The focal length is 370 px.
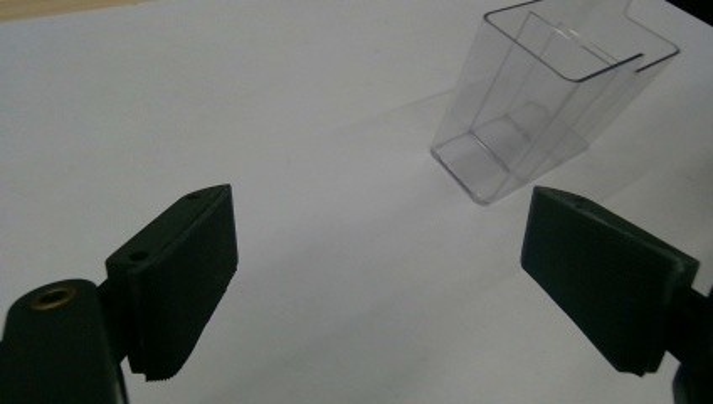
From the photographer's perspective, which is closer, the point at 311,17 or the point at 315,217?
the point at 315,217

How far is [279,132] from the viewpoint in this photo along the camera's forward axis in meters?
0.261

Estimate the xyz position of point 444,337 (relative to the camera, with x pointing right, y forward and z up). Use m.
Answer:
(0.047, 0.195, -0.072)

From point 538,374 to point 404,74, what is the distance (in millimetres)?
242

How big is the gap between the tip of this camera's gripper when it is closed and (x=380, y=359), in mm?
107

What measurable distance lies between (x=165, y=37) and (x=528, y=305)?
13.37 inches

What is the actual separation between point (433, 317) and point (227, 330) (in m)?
0.108

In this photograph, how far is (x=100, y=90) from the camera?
26.2cm

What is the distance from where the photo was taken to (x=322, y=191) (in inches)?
9.33

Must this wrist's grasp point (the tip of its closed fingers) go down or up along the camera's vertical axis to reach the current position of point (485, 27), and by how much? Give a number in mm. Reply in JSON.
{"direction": "up", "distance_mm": 91}

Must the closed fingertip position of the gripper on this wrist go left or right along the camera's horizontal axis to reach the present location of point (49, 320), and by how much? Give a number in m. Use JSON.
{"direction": "left", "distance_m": 0.060}

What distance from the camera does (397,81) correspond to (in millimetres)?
309

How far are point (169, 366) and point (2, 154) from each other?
0.243 metres

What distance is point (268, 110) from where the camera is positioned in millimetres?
271

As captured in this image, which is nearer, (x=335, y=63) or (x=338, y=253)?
(x=338, y=253)

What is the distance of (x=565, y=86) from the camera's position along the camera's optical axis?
0.170 metres

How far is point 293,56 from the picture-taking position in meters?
0.311

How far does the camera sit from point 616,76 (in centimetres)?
19.4

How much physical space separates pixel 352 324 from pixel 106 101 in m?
0.231

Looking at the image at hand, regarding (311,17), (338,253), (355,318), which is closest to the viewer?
(355,318)

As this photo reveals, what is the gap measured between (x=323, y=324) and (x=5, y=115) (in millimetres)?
251

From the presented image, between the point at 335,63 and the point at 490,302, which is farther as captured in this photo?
the point at 335,63

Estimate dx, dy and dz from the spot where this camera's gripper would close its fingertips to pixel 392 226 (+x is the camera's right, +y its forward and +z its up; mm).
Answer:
(13, 117, -13)

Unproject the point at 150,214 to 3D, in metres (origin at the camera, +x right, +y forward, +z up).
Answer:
(-0.121, 0.213, -0.007)

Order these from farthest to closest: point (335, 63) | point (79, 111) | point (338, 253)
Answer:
1. point (335, 63)
2. point (79, 111)
3. point (338, 253)

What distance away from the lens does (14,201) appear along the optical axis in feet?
0.680

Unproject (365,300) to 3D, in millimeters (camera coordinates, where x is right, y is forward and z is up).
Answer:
(5, 201, -54)
